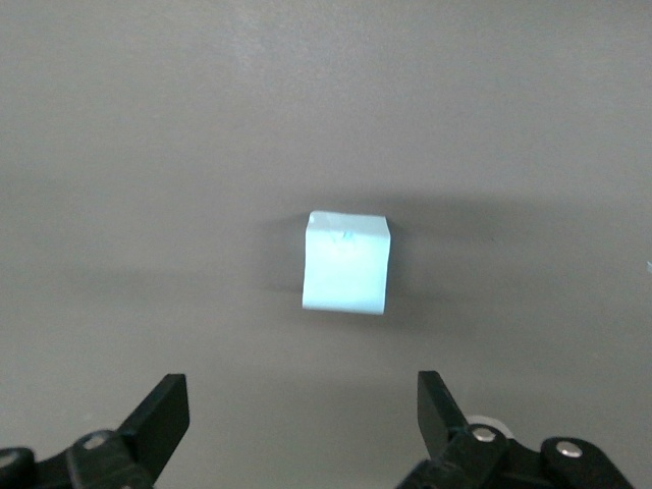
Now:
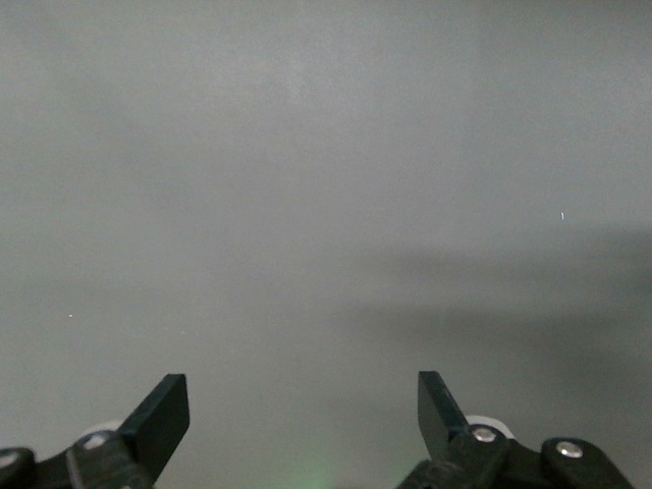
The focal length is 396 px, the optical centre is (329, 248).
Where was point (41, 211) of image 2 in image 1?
out of view
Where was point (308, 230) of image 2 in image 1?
[268, 280]
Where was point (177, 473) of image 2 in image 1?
out of view
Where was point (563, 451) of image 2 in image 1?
on the gripper
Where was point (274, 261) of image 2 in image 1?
[217, 323]
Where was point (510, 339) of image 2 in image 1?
[555, 428]
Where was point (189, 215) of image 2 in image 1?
[81, 254]
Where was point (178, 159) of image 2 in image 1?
[54, 166]
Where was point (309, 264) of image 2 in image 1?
[270, 328]
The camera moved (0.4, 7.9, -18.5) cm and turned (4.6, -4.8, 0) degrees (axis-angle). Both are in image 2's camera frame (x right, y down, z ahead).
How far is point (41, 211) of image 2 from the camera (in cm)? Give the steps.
Same point in image 1: out of view, so can't triangulate
Depth ≈ 57.4 cm
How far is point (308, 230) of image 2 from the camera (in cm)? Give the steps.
Same point in image 1: (268, 280)
Lens distortion: small
Without the rotation = (268, 280) rotated by (-4.6, 4.8, 0) degrees = (301, 312)
Shift in y = 312 - 230 = 82 px
Pixels from centre = 312 - 248 = 64 px
Depth = (focal length · move down - pixels from centre · move ahead) / shift = (396 · 7.9 - 64 · (-18.5)) / 82 = (3128.4 - (-1184)) / 82 = 4312.4 / 82 = 52.6 cm
